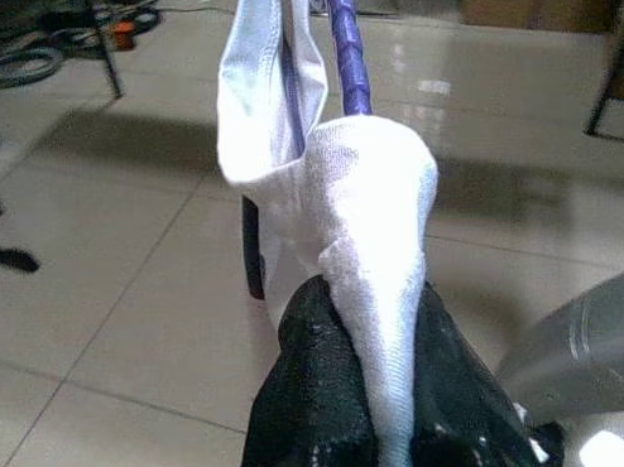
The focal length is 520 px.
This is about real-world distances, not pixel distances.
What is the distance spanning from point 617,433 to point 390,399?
1.003m

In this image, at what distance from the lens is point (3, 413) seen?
0.899 m

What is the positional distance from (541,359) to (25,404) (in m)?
0.874

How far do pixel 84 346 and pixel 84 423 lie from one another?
0.511ft

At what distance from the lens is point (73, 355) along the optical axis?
3.188 feet

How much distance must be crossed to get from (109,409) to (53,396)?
4.26 inches

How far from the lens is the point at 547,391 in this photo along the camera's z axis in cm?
45.1

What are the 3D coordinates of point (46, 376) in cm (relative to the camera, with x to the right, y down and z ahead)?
(-49.3, 26.6, 94.4)

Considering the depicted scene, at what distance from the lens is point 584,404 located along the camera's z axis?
0.428 meters

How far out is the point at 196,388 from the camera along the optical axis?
0.928m

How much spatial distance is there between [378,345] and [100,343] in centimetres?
103.6

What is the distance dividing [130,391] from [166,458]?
0.147 meters

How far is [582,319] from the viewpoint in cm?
41.3

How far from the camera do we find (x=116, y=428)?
88.3 cm

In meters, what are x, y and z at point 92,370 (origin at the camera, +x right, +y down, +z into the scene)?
(-0.410, 0.257, 0.954)

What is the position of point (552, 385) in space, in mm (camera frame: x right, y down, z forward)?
(213, 135, 441)

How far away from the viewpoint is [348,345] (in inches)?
2.56

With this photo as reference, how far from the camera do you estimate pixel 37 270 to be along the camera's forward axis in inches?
43.85
